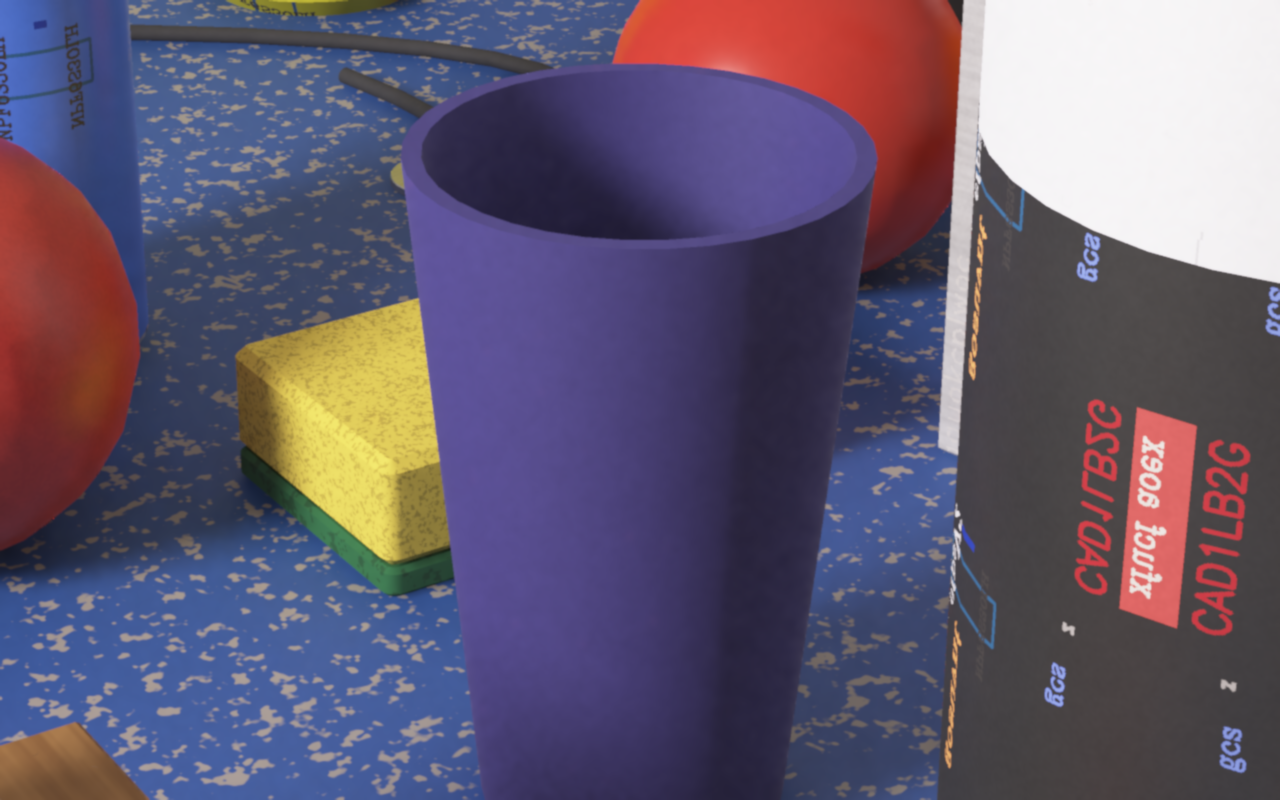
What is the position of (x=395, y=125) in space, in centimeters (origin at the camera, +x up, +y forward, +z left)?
(6.5, 79.2, 5.8)

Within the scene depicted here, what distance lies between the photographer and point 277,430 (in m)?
0.617

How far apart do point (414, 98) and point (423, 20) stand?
0.208 feet

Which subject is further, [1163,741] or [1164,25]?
[1163,741]

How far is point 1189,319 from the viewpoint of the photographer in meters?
0.359

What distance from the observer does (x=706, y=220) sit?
0.530 m

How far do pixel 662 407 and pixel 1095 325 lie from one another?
0.120m

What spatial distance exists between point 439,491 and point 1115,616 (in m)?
0.230

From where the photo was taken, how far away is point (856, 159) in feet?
1.620

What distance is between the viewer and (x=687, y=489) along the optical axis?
19.14 inches

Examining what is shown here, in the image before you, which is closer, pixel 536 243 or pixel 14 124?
pixel 536 243

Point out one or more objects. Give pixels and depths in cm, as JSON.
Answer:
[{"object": "cup", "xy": [636, 412], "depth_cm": 47.8}]

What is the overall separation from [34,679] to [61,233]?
0.254 feet

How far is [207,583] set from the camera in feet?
1.969

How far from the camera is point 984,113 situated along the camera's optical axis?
38.5 centimetres

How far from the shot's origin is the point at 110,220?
25.87 inches

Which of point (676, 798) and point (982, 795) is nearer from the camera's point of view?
point (982, 795)

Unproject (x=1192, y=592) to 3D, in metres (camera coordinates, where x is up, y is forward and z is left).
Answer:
(-0.021, 0.372, -0.062)
